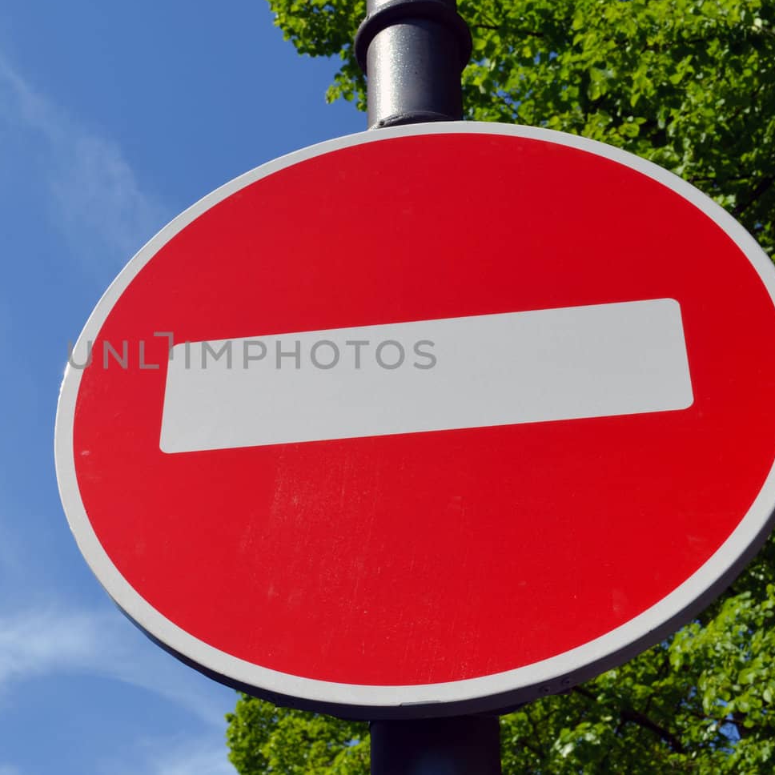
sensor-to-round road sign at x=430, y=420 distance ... 4.5 feet
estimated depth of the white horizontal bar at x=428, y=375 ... 4.6 feet
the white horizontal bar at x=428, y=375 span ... 1.3 feet
